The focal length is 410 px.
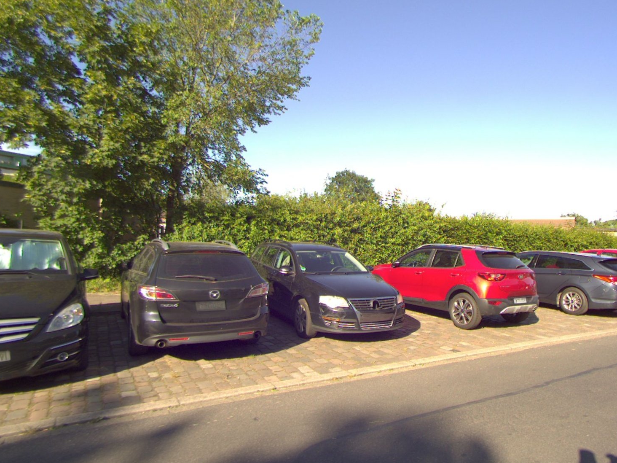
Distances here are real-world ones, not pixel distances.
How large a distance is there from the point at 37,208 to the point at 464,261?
35.3ft

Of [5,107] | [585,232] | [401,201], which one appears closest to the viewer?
[5,107]

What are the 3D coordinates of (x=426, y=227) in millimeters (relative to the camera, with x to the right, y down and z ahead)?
(4291, -128, 14752)

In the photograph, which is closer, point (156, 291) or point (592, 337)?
point (156, 291)

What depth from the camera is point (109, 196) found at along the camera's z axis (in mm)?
10665

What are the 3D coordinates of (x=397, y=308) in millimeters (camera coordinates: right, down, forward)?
(1362, 1119, 6222)

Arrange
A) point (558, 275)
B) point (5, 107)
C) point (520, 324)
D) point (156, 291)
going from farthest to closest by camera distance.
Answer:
point (558, 275), point (5, 107), point (520, 324), point (156, 291)

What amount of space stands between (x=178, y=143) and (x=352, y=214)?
5.61 metres

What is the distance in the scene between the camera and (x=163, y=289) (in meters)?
5.02

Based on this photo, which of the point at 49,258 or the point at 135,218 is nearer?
the point at 49,258

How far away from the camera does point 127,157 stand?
10953 millimetres

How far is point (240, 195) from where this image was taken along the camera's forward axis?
1149 centimetres

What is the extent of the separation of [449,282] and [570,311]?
3.91m

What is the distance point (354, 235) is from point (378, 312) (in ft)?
24.1

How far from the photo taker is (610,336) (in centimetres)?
675

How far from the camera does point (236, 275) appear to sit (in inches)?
210

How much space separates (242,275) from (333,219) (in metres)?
8.09

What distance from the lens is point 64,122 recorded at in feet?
33.4

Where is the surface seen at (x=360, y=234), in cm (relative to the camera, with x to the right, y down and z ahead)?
(172, 9, 1365)

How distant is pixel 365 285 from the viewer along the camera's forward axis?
20.8ft

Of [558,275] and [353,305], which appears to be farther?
[558,275]

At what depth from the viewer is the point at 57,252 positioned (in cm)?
567

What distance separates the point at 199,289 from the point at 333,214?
327 inches
